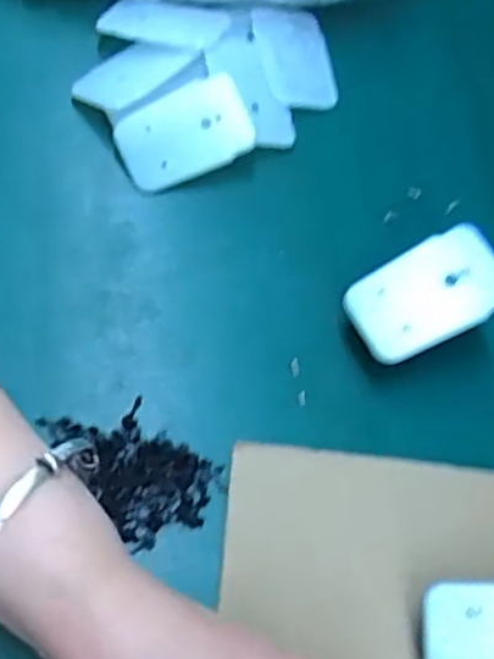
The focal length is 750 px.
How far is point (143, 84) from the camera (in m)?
0.409
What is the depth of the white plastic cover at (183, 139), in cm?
39.9
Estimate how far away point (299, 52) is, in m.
0.431
